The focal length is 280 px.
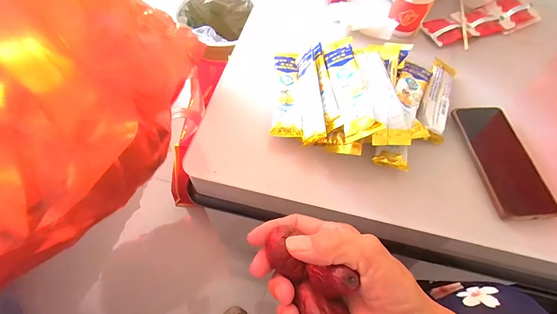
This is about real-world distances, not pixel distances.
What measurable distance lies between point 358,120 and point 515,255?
0.24 metres

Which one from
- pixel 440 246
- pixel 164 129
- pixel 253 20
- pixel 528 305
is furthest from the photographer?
pixel 253 20

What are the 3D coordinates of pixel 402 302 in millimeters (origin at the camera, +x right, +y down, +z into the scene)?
(79, 93, 181)

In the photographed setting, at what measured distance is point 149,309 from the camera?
1.08 m

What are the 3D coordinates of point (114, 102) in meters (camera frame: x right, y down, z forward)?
(-0.206, -0.069, 0.359)

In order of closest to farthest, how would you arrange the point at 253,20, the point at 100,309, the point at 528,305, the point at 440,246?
the point at 528,305, the point at 440,246, the point at 253,20, the point at 100,309

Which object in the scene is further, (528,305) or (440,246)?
(440,246)

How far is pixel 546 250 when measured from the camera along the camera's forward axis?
326mm

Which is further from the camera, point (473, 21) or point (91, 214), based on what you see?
point (473, 21)

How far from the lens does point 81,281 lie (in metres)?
1.00

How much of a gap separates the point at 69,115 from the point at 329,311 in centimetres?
36.3

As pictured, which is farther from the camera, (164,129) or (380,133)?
(164,129)

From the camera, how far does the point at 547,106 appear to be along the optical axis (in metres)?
0.52

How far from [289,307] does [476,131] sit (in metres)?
0.45

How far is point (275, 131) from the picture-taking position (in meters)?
0.36

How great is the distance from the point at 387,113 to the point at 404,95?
0.07 m

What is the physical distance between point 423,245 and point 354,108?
7.99 inches

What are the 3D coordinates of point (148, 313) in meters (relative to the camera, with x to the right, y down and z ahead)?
(-0.493, 0.594, 1.082)

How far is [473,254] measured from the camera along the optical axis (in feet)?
1.15

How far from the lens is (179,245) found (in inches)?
45.52

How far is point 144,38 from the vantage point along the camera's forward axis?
338mm

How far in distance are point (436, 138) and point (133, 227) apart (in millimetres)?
1099

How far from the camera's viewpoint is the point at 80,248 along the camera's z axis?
1007mm
